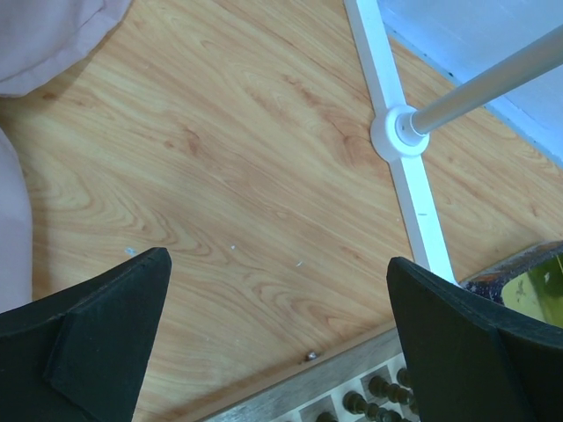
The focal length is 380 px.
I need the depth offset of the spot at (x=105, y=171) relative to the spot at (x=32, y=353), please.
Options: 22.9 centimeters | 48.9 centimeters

22.9 centimeters

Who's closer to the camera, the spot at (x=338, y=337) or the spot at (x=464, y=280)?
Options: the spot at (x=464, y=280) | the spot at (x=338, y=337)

the spot at (x=338, y=337)

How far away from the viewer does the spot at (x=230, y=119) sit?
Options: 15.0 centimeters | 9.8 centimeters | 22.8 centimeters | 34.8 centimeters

34.8 centimeters

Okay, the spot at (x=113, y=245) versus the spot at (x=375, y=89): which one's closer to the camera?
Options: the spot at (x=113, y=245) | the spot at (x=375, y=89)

the spot at (x=113, y=245)

